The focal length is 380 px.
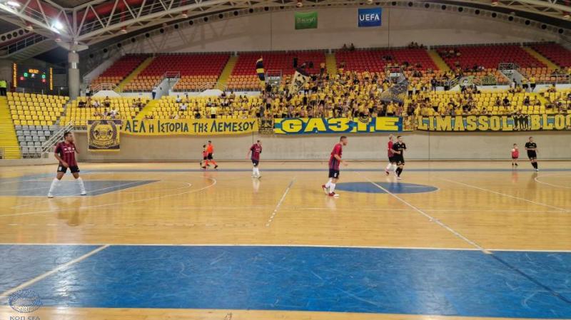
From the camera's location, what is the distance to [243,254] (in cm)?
567

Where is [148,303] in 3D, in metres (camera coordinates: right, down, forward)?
(-1.40, 1.48, 3.89)

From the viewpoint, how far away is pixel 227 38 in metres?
47.3

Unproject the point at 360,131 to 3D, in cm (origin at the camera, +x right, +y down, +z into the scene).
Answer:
(625, -239, 3180)

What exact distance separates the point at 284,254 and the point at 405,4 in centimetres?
4669

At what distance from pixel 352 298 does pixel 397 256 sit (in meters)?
1.80

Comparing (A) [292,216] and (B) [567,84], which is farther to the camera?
(B) [567,84]

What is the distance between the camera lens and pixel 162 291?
422 cm

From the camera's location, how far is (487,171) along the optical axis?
21234 millimetres

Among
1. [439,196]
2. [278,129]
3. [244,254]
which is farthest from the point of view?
[278,129]

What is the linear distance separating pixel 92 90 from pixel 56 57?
7.44 meters

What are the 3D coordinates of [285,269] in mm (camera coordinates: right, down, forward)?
(5, 1420, 4938)

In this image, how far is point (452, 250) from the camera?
5.80 metres

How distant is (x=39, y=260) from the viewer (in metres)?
5.41

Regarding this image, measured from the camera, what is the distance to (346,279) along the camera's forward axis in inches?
179

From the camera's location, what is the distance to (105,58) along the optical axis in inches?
1827

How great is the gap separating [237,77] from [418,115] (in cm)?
1925

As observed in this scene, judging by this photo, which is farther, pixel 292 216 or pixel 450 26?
pixel 450 26

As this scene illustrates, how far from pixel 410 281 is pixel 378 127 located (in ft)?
92.0

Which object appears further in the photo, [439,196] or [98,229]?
[439,196]

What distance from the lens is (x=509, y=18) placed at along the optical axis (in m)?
43.9

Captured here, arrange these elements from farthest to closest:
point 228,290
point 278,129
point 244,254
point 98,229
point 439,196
point 278,129 → point 439,196 → point 98,229 → point 244,254 → point 228,290

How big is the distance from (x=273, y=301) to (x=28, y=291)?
275 cm
